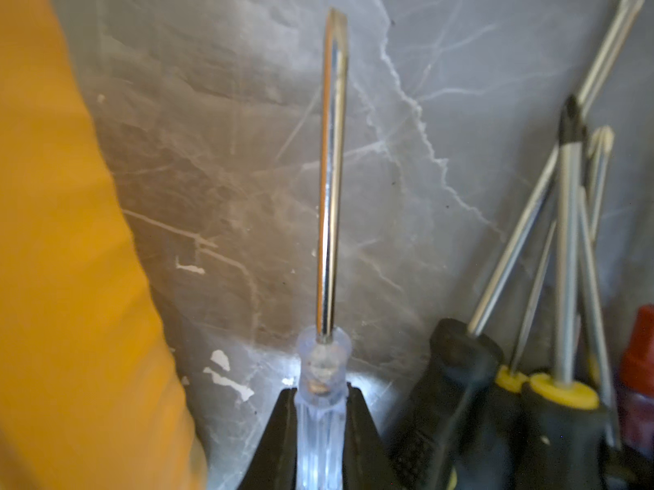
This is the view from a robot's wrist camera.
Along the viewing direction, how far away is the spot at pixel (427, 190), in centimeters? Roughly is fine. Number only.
9

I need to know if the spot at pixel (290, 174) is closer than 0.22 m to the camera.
yes

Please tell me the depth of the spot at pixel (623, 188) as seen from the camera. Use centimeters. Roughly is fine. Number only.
9

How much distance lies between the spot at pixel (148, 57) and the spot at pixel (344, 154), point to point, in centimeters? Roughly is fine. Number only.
8

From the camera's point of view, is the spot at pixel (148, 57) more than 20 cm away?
no

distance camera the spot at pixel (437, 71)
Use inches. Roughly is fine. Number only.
3

